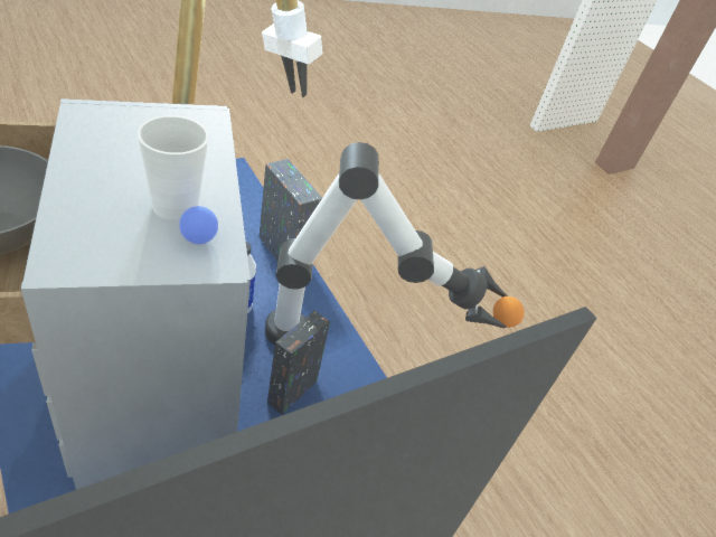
Going by depth from the camera, is the box @ (x=297, y=361) the nearer one relative to the cup @ (x=173, y=170)? Return JSON.
Answer: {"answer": false}
Going by depth from the camera, is the surface at (x=289, y=310) the nearer one relative to the ball @ (x=198, y=225)? Return JSON.
Answer: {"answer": false}
Going by depth from the camera, is the surface at (x=200, y=5) the nearer one relative to the surface at (x=321, y=264)? Return JSON.
Answer: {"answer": true}
Going by depth from the camera, is the surface at (x=396, y=208) the nearer one relative to the surface at (x=347, y=533)? Return JSON.
Answer: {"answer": false}
Give me the range from the camera to the surface at (x=175, y=350). Measure in centimeters. Roughly is fine. Return JSON.
Answer: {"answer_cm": 81}
